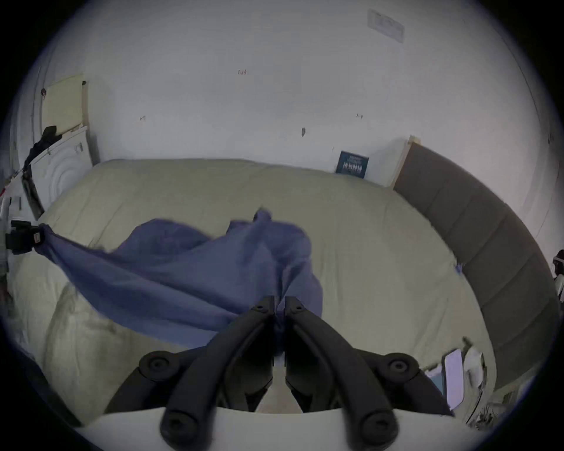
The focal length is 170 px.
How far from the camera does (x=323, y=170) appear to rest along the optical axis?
87.9cm

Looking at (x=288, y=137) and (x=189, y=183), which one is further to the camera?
(x=288, y=137)

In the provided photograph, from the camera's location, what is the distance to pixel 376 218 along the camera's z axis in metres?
0.515

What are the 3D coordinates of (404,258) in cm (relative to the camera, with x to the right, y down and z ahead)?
(33.9, 8.9, 37.7)

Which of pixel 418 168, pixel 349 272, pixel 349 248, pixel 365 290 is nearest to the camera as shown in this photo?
pixel 365 290

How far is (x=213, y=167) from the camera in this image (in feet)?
2.257

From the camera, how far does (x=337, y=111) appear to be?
0.676 meters

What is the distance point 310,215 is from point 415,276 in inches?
13.51

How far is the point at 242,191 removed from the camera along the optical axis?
0.543 meters

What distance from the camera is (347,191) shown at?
2.133 feet

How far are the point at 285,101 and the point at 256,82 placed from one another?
173 millimetres

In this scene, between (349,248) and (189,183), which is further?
(189,183)

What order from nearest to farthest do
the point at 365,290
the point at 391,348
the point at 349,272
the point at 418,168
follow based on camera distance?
the point at 391,348 → the point at 365,290 → the point at 349,272 → the point at 418,168

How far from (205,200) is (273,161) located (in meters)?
0.497

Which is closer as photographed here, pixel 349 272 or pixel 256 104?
pixel 349 272

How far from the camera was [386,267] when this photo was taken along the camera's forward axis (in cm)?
35.1

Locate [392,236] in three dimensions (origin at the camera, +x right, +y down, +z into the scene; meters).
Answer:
(0.341, 0.034, 0.445)

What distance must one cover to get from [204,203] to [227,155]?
1.589 ft

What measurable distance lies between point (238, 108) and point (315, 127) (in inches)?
15.60

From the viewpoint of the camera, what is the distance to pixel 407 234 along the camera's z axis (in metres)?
0.458

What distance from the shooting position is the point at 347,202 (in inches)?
22.84

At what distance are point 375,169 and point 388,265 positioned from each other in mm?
716

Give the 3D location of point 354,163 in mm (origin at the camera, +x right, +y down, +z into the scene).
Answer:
(405, -351, 843)
